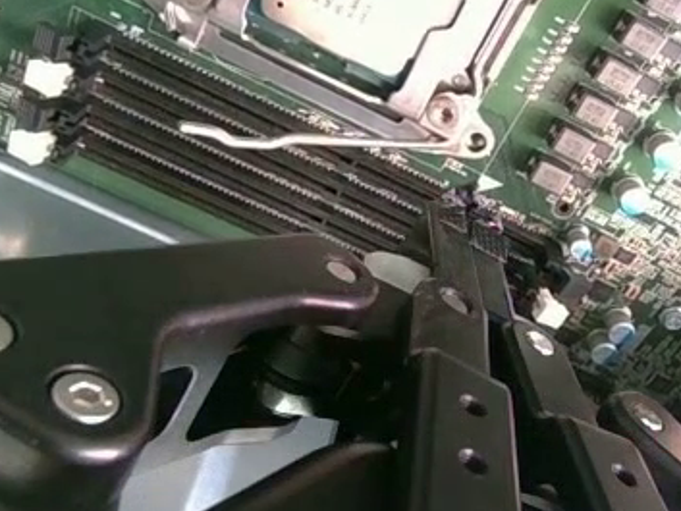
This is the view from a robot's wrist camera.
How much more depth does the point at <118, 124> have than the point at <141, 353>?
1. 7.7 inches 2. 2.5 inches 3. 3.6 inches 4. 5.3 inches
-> 4.
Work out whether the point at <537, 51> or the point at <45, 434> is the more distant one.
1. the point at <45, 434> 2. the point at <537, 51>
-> 2.
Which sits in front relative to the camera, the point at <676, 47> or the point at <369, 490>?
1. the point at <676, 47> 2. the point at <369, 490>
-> 2.
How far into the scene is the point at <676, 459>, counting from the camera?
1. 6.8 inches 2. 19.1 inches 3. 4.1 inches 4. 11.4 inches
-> 3.
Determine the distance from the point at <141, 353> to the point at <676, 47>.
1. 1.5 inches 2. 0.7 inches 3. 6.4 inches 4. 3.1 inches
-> 3.
